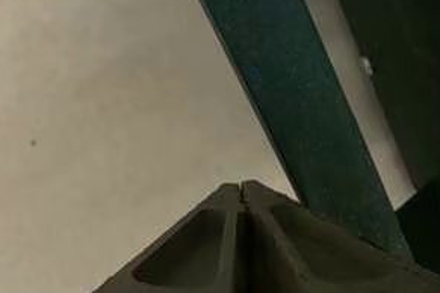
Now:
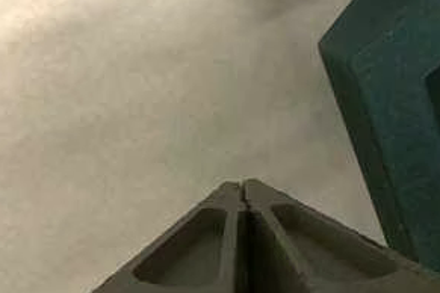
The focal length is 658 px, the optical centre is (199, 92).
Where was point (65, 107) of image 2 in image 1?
out of view
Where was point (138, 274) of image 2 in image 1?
on the gripper
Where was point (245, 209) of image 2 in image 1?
on the gripper
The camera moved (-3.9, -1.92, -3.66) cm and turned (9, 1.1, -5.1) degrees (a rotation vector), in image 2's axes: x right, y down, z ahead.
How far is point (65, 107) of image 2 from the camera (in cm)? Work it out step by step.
Same point in image 1: out of view, so can't triangulate
Estimated depth ~ 22.1 cm
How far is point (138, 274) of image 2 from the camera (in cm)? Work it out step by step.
Same point in image 1: it moves with the camera, so can't triangulate
Estimated depth ~ 9.2 cm
